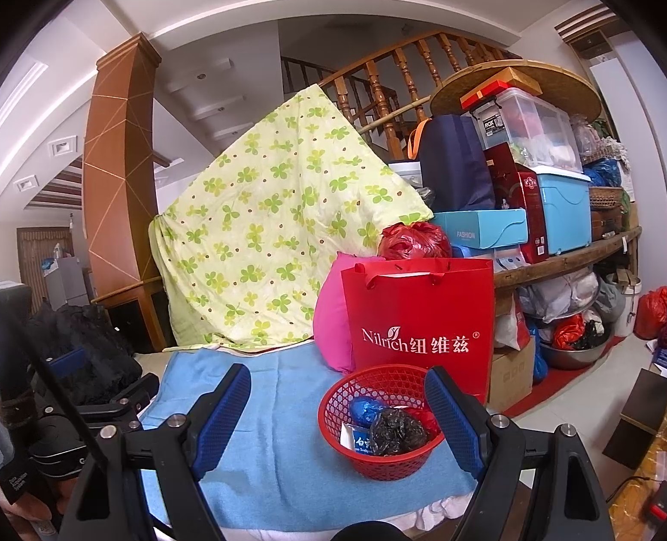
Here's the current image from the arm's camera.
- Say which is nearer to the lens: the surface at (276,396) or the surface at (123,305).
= surface at (276,396)
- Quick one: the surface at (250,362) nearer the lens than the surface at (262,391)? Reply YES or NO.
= NO.
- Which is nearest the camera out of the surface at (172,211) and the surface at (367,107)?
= surface at (172,211)
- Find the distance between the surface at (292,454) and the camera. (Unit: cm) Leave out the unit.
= 44.4
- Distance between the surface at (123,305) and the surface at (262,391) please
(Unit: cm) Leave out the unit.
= 98.6
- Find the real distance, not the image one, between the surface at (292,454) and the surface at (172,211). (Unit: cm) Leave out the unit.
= 138.7
